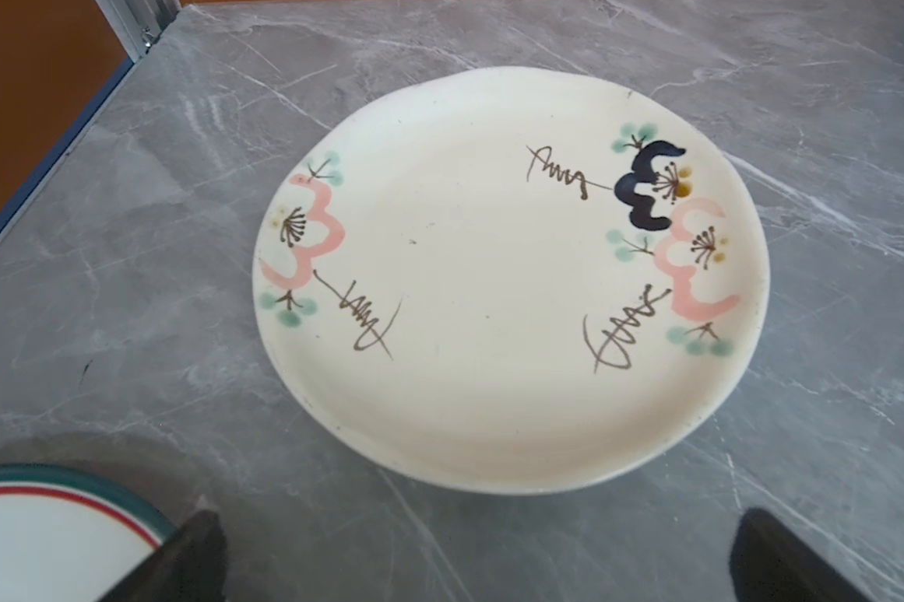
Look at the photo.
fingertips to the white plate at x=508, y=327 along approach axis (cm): 9.9
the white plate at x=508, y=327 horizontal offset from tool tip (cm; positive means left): -0.9
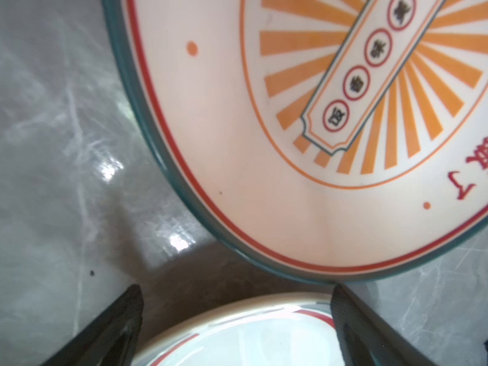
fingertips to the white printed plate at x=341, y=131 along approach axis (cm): 2.7
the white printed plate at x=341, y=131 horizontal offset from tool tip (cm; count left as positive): -4.4
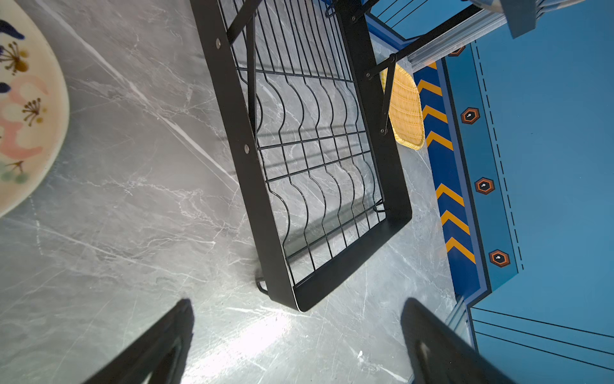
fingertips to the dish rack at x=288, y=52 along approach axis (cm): 31.6
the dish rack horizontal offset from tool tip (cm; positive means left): +1.7
